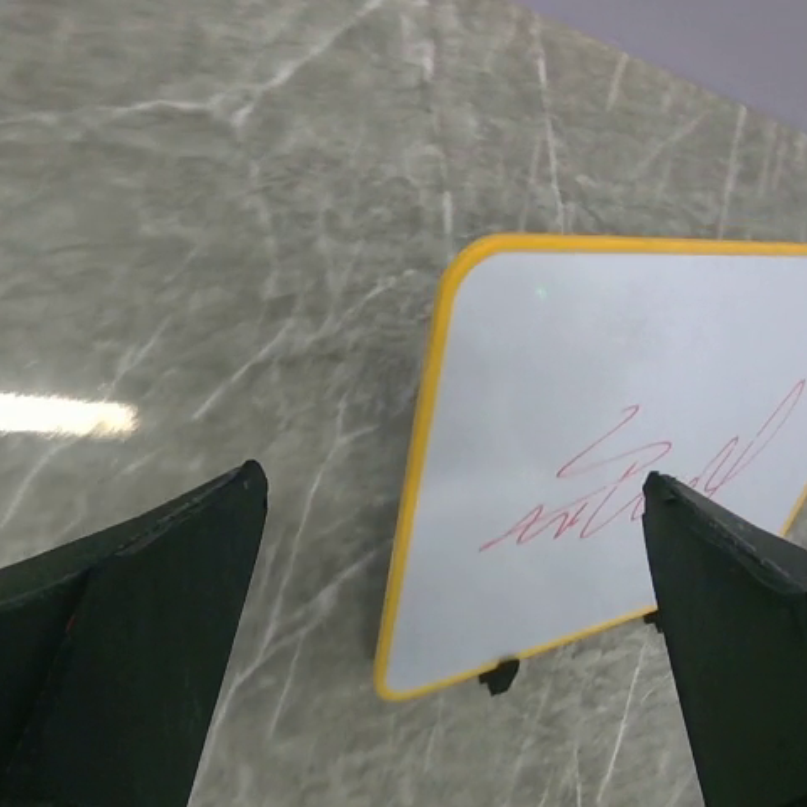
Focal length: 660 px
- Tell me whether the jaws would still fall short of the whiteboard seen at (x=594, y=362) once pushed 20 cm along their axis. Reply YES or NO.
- NO
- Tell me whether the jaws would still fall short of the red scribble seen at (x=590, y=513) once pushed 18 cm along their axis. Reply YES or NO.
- NO
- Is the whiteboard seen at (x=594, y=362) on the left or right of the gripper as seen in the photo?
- right
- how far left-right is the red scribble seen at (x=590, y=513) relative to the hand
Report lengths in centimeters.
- right: 6.8 cm
